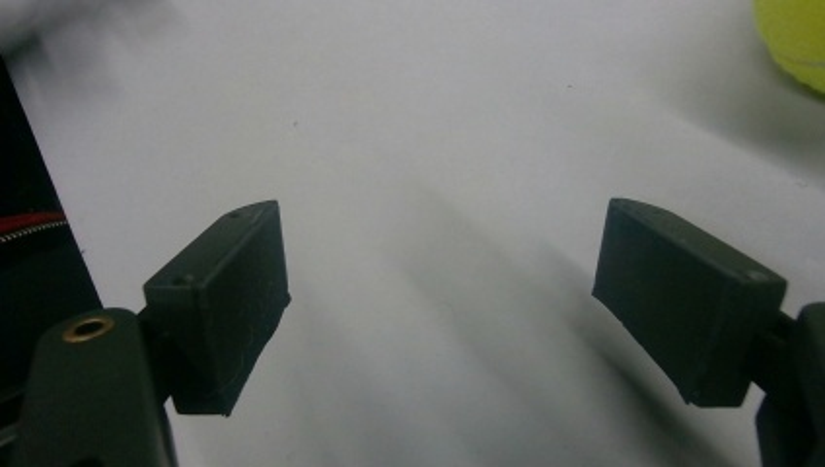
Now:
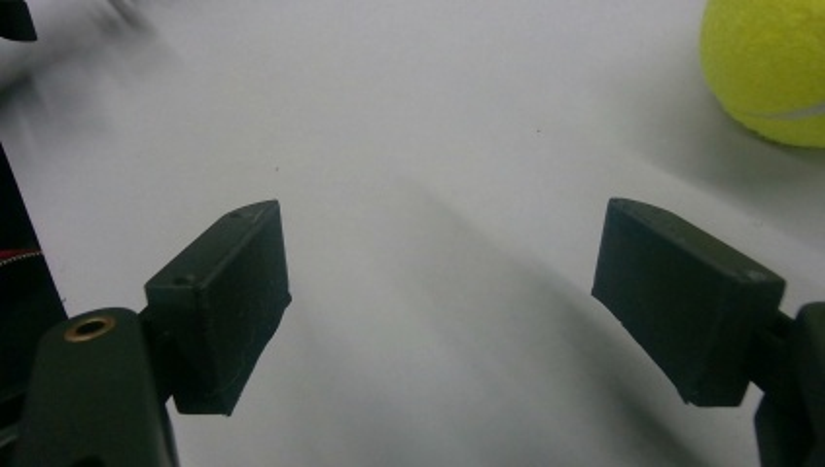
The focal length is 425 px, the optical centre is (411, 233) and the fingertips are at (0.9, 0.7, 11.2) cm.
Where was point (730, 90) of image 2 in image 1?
[787, 36]
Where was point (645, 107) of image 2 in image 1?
[685, 62]
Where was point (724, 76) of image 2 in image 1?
[782, 20]
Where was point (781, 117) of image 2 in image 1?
out of view
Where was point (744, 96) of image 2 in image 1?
[801, 42]
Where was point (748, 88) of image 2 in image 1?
[808, 32]
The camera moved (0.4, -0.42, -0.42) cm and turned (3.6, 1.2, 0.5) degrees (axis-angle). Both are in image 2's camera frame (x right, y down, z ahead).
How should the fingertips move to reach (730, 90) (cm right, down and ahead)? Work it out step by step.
In image 1: (787, 36)
Lens distortion: small
Corrected for the turn = (787, 36) rotated by (-3.6, -1.2, -0.5) degrees = (760, 68)
Shift in x = 760 - 730 = 30 px
Pixels from centre = 760 - 411 = 349 px
Depth = (focal length * move right - pixels from centre * move ahead) / shift = (425 * 0.4 - 349 * (-0.42)) / 30 = (170 - (-146.58)) / 30 = 316.58 / 30 = 10.6 cm
Right of the camera = (x - centre x) * depth / focal length = (730 - 411) * 10.6 / 425 = 8.0 cm
Down from the camera = (y - centre y) * depth / focal length = (90 - 233) * 10.6 / 425 = -3.6 cm
Offset = (right, down, depth) - fingertips = (8.0, -3.6, 10.6) - (0.9, 0.7, 11.2) = (7.1, -4.3, -0.6) cm
Between the fingers? no
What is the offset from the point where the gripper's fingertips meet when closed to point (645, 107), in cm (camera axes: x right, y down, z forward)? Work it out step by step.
In image 1: (685, 62)
Lens distortion: small, but the shift is too small to rely on once the turn is undone
Depth ≈ 14.5 cm
Right of the camera = (x - centre x) * depth / focal length = (645 - 411) * 14.5 / 425 = 8.0 cm
Down from the camera = (y - centre y) * depth / focal length = (107 - 233) * 14.5 / 425 = -4.3 cm
Offset = (right, down, depth) - fingertips = (8.0, -4.3, 14.5) - (0.9, 0.7, 11.2) = (7.1, -5.0, 3.3) cm
Between the fingers? no
